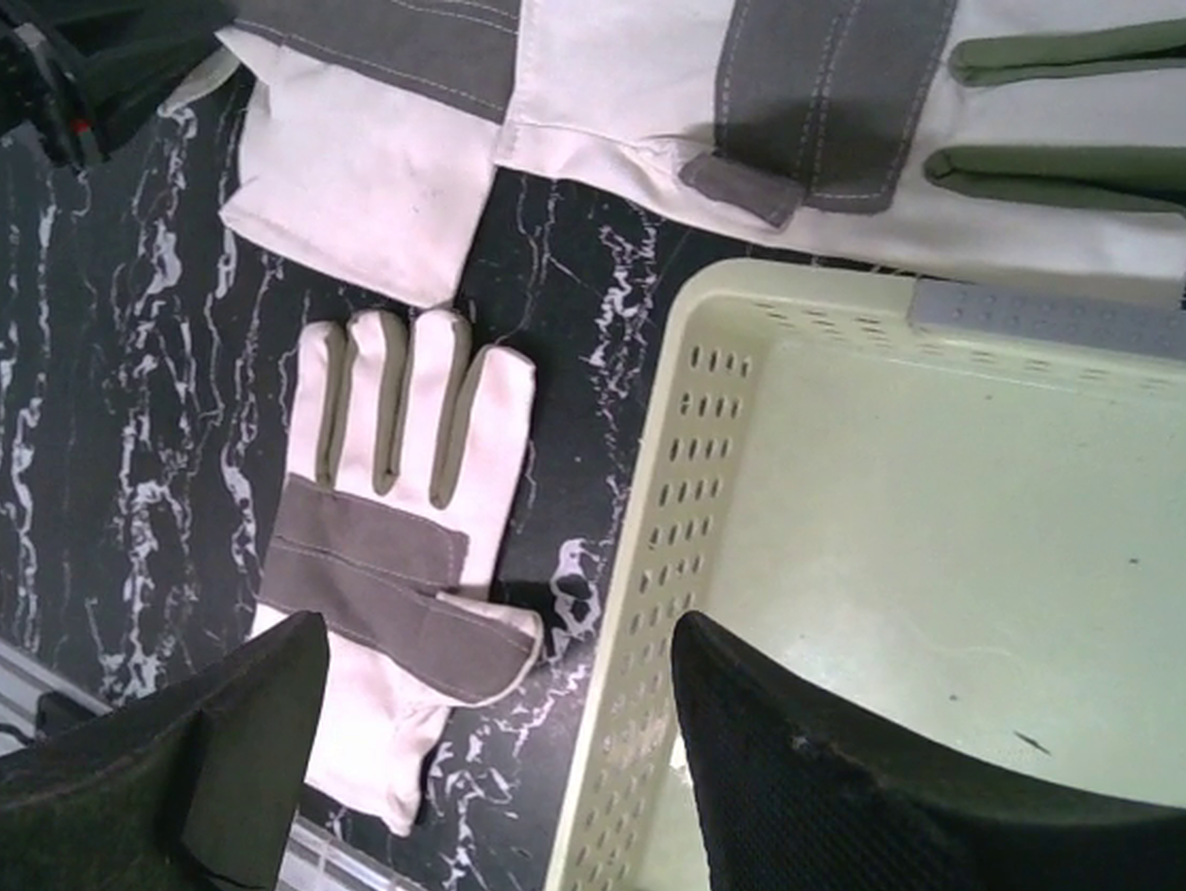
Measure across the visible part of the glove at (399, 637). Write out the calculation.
Physical size ≈ 25.4 cm
Opposite edges: (390, 314), (405, 833)
Apparent size = sqrt((405 - 390)^2 + (833 - 314)^2) = 519 px
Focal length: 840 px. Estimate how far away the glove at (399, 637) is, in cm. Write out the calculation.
Depth = focal length * physical size / apparent size = 840 * 25.4 / 519 = 41.1 cm
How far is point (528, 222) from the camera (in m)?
0.364
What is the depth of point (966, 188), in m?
0.271
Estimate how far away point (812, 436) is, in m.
0.308
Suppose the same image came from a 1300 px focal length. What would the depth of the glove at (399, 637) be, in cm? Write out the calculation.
Depth = focal length * physical size / apparent size = 1300 * 25.4 / 519 = 63.6 cm
